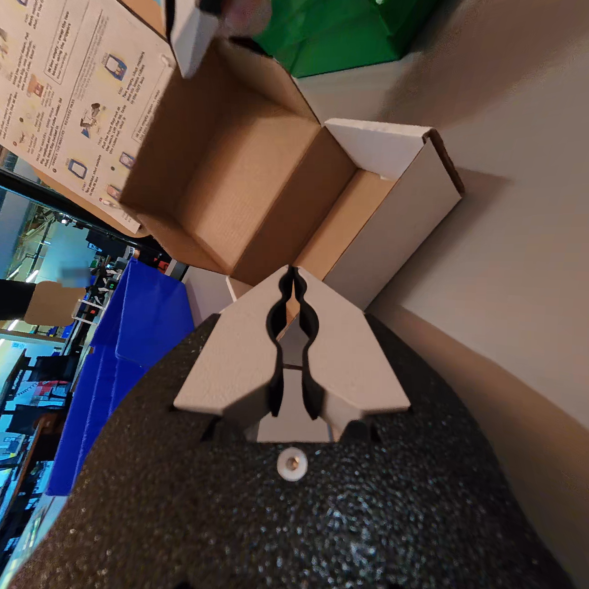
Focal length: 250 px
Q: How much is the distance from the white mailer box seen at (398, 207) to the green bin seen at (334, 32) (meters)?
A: 0.250
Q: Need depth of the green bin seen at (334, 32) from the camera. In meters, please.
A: 0.250
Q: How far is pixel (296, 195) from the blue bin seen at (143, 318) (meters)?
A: 0.257
